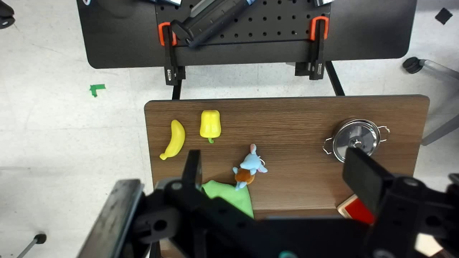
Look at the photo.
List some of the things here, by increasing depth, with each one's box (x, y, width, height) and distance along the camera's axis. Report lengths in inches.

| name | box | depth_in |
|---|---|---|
| black power tool | [171, 0, 84, 48] | 17.3 |
| black orange clamp | [295, 16, 34, 64] | 18.2 |
| black orange clamp | [158, 22, 28, 77] | 18.6 |
| yellow bell pepper | [200, 110, 21, 33] | 21.2 |
| silver metal pot | [323, 118, 67, 44] | 21.7 |
| yellow banana | [160, 120, 25, 40] | 22.5 |
| green tape | [90, 84, 16, 13] | 49.4 |

